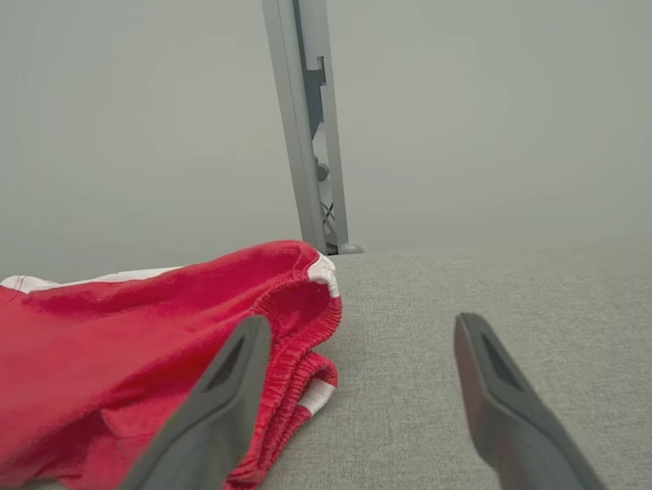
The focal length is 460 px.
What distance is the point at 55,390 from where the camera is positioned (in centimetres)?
20.3

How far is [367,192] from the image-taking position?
26.86 inches

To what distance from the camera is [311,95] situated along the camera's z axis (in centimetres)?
63.4

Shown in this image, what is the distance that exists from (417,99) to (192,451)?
609 mm

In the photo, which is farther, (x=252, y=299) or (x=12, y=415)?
(x=252, y=299)

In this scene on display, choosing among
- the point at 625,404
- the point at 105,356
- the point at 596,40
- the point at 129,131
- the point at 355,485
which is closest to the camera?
the point at 355,485

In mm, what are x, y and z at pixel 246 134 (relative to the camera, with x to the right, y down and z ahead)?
(-109, -149, 651)

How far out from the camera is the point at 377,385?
23.4cm

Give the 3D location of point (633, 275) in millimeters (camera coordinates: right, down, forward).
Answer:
(227, 22, 323)

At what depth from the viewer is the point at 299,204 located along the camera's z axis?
694 millimetres

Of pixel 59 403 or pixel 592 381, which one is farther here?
pixel 592 381

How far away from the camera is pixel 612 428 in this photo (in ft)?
0.637

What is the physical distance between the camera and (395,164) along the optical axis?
66.1 cm

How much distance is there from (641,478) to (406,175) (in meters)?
0.532

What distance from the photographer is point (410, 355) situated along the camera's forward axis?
255 millimetres

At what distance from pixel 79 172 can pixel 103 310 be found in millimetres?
445

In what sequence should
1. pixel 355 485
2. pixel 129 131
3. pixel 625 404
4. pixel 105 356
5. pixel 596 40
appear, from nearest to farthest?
pixel 355 485, pixel 625 404, pixel 105 356, pixel 596 40, pixel 129 131

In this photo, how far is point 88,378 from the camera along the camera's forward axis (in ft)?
0.698

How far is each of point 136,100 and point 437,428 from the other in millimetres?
592

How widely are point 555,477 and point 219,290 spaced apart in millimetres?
233

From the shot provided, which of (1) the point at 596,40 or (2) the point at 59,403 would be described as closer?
(2) the point at 59,403

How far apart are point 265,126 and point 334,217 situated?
0.163 m

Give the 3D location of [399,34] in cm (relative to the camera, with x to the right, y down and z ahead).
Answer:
(9.1, -26.0, 58.8)
